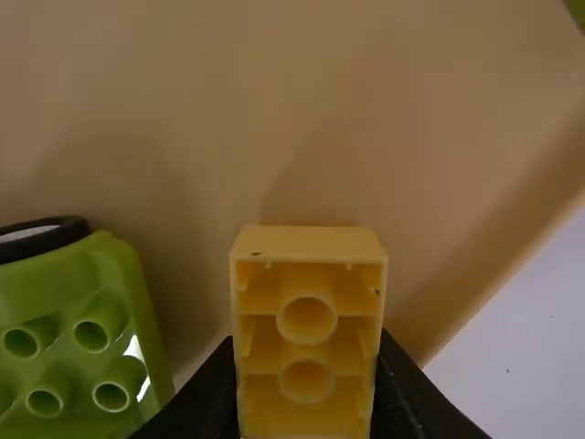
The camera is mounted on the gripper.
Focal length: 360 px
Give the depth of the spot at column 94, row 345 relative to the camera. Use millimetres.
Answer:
Roughly 75 millimetres.
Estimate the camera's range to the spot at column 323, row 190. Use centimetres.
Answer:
About 9.1 centimetres from the camera.
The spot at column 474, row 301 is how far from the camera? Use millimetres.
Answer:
That's 95 millimetres.
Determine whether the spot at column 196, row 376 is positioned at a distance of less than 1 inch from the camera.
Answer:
no
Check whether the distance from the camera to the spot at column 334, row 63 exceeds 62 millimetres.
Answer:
yes
